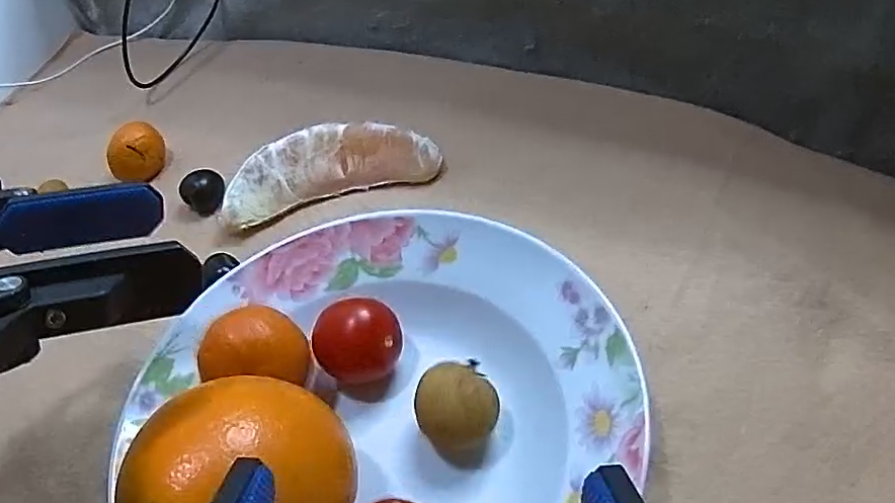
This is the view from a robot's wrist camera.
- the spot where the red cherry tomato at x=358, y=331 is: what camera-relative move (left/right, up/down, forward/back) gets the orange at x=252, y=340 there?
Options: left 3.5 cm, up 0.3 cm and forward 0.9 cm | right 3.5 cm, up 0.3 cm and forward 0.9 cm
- right 3.5 cm, up 0.3 cm and forward 0.9 cm
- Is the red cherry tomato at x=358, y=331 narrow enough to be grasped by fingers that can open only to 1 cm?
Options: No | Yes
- No
